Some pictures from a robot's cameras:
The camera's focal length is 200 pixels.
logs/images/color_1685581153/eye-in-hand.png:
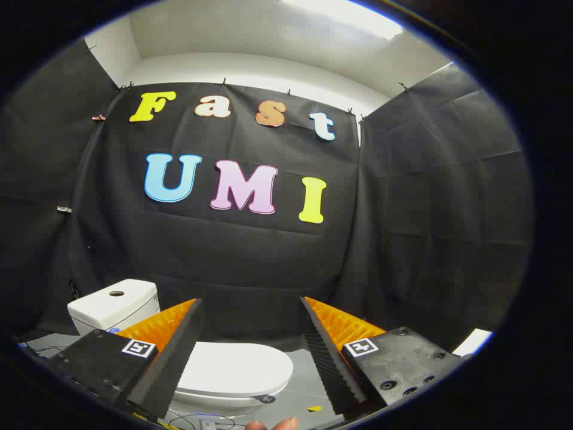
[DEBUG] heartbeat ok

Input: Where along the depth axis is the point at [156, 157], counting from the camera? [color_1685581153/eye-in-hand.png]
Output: 33.3 inches
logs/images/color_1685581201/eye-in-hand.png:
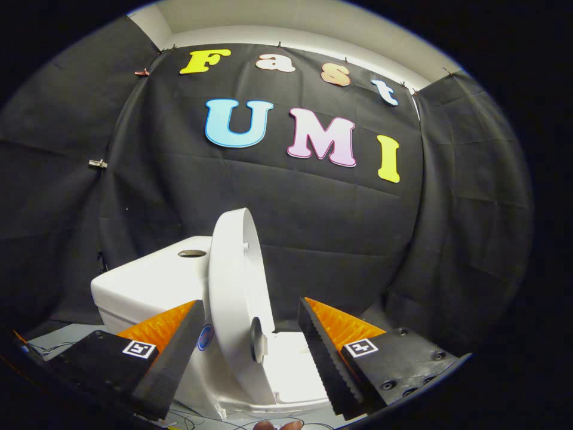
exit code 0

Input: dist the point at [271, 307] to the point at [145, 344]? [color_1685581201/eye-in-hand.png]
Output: 35.7 inches
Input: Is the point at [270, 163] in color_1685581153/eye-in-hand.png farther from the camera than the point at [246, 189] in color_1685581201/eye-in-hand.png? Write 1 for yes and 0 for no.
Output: 1
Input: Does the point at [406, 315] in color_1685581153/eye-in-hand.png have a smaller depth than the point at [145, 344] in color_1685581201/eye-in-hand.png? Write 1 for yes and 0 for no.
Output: 0
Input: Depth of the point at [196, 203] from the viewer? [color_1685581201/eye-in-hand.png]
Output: 28.6 inches
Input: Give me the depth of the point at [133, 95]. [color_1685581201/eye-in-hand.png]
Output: 24.4 inches
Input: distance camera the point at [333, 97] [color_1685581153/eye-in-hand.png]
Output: 55.5 inches
